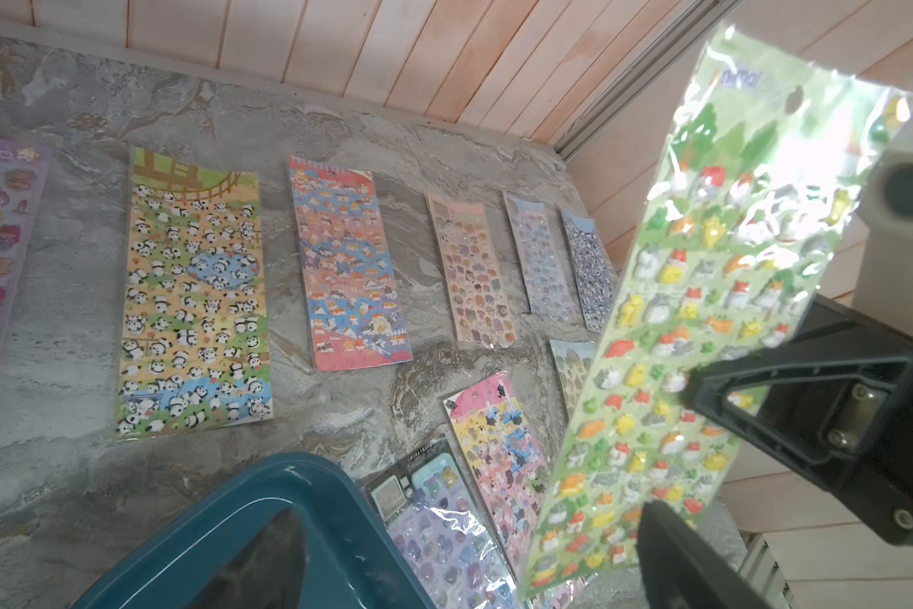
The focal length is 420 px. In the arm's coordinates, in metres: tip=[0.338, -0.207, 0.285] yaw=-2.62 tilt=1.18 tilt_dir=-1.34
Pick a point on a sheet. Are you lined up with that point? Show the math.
Sheet: pixel (708, 314)
Where the gripper would land, going straight down: (238, 579)
Error right in the picture ≈ 0.072 m
Error up in the picture ≈ 0.060 m
Picture right, in the arm's axes = (cos(yaw), sin(yaw)) = (cos(-2.62), sin(-2.62)) = (-0.867, -0.498)
Picture up, in the arm's axes = (-sin(yaw), cos(yaw)) = (0.498, -0.867)
Move = error right × picture right + error up × picture up = 0.072 × (-0.867, -0.498) + 0.060 × (0.498, -0.867) = (-0.033, -0.088) m
Target = tip + move = (0.338, -0.207) + (-0.033, -0.088) = (0.305, -0.295) m
Length of the move = √((-0.033)² + (-0.088)²) = 0.094 m
Lined up (within 0.02 m)? 0.094 ≥ 0.02, so no
